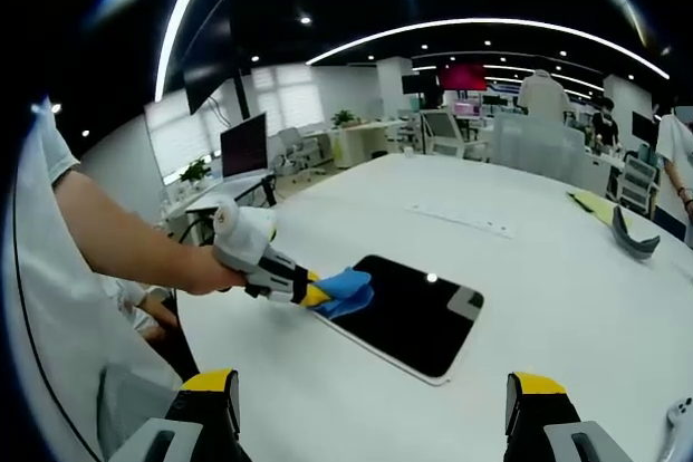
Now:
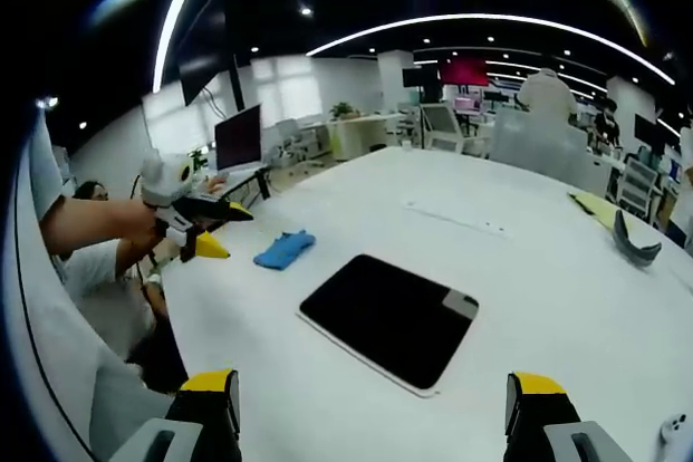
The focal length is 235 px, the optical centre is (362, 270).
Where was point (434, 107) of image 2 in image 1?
[434, 113]
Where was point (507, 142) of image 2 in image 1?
[507, 145]
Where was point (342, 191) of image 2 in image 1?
[347, 196]
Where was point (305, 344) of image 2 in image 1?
[318, 339]
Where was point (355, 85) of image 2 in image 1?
[355, 93]
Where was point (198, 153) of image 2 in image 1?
[201, 162]
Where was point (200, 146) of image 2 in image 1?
[203, 155]
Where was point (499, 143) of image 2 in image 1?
[499, 146]
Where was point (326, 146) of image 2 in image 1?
[328, 154]
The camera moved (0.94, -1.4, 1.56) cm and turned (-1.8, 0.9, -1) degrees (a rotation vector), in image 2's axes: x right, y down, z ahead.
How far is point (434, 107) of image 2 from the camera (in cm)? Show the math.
Match in image 1: (434, 113)
Lens distortion: too large to triangulate
Depth: about 164.1 cm
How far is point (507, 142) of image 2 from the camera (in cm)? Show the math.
Match in image 1: (507, 145)
Lens distortion: too large to triangulate
Depth: about 76.0 cm
